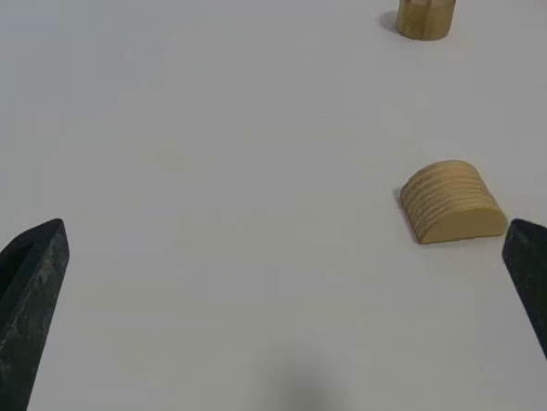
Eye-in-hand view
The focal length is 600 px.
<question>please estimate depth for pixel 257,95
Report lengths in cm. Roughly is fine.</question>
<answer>Approximately 33 centimetres.</answer>
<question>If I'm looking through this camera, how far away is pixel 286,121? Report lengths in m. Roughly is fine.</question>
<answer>Approximately 0.31 metres.</answer>
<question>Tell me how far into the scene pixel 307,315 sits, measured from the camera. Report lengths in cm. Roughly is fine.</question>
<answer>Approximately 22 centimetres.</answer>
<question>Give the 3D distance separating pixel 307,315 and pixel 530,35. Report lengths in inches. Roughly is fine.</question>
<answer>Approximately 10 inches.</answer>
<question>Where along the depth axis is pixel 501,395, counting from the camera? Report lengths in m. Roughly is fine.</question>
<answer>Approximately 0.19 metres.</answer>
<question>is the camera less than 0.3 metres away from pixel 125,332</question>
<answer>Yes.</answer>
